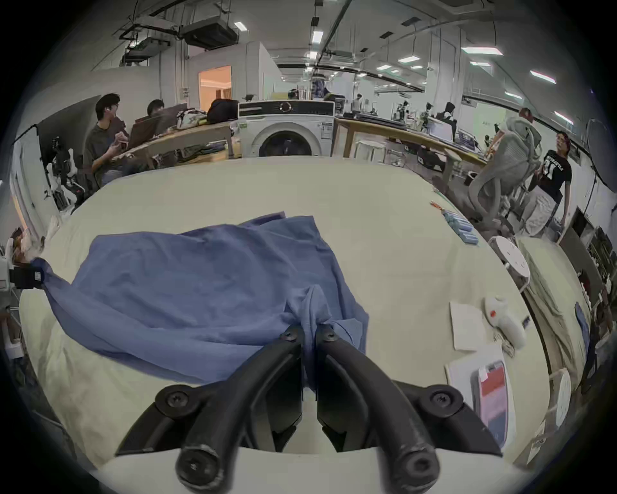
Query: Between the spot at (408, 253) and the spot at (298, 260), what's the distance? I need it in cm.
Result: about 22.2cm
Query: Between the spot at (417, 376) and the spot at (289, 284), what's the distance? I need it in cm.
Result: about 21.4cm
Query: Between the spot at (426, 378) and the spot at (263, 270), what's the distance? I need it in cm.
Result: about 27.3cm
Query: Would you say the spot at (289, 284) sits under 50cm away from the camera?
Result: yes
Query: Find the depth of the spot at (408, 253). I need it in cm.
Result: about 33.1cm
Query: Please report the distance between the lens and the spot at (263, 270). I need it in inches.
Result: about 10.2in
